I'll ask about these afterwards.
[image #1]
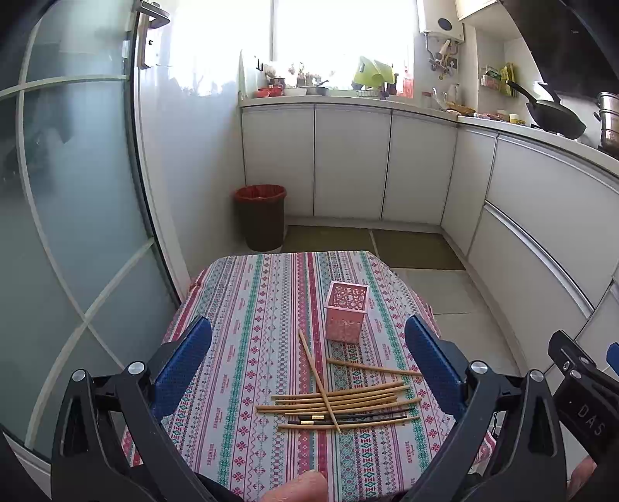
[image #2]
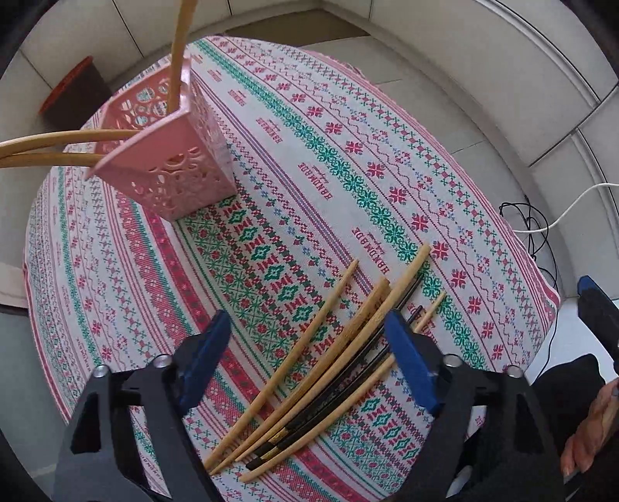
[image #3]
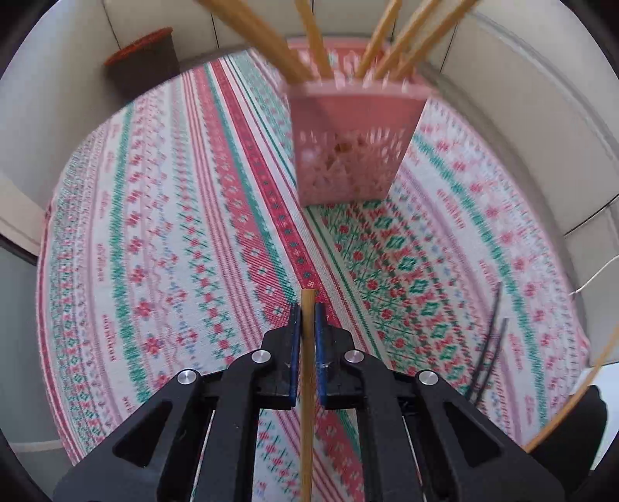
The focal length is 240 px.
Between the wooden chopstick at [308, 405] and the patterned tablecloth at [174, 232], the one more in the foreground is the wooden chopstick.
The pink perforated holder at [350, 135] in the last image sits 11 centimeters from the camera.
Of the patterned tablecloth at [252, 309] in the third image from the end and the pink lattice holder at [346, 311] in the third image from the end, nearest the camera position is the pink lattice holder.
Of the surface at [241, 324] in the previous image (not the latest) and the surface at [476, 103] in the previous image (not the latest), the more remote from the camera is the surface at [476, 103] in the previous image (not the latest).
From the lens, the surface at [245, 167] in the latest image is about 19 centimeters away.
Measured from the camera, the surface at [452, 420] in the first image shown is 28 centimeters away.
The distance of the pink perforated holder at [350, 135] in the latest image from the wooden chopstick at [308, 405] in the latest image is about 15 centimeters.
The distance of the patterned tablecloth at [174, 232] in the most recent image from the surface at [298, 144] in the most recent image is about 12 centimeters.
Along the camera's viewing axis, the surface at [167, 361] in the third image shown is 13 centimeters out.
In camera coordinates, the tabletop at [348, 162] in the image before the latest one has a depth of 19 centimeters.
